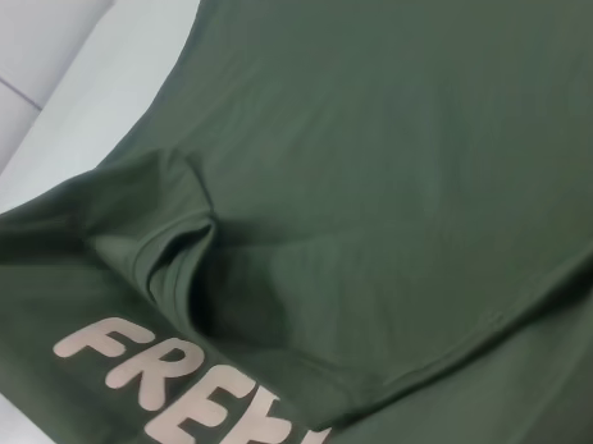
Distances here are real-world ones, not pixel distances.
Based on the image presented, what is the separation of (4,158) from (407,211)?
0.750 m

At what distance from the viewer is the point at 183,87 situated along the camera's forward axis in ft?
2.100

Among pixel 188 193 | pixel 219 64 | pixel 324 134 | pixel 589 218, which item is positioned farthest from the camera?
pixel 219 64

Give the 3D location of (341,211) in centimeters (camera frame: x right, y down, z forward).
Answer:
(2.3, -0.5, 39.8)

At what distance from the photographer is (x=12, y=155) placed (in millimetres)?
984

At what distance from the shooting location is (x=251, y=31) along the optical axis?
1.982ft

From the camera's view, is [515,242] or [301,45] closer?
[515,242]

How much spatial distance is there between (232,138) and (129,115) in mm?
227

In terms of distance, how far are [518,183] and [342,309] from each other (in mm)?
94

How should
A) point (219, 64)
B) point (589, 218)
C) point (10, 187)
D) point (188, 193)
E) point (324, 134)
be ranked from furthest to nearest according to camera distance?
point (10, 187), point (219, 64), point (188, 193), point (324, 134), point (589, 218)

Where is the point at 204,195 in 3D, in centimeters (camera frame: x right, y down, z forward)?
(-6.1, -1.8, 50.8)

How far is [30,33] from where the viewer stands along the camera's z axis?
0.990 m

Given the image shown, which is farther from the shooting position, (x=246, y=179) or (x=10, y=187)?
(x=10, y=187)

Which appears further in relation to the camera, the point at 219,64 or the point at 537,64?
the point at 219,64

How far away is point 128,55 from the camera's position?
0.837 meters

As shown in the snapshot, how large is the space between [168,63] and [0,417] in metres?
0.352

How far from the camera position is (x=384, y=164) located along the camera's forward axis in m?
0.396

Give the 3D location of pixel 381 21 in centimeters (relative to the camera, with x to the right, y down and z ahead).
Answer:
(5.1, -12.2, 47.8)

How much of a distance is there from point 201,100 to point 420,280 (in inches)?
12.48

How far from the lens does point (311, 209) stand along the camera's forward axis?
419 millimetres

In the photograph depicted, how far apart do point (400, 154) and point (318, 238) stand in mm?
59

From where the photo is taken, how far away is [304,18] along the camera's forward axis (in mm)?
556

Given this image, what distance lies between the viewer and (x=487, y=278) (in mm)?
316
